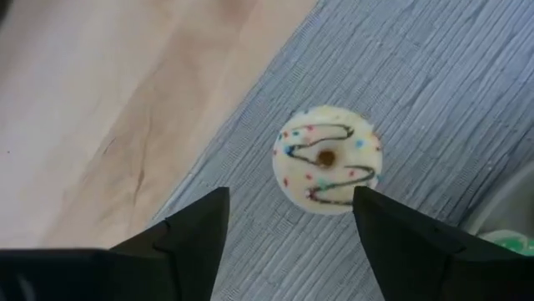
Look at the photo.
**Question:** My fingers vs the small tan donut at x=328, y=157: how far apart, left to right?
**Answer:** My estimate is 1.7 centimetres right.

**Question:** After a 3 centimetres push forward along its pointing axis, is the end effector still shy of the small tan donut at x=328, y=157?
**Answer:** no

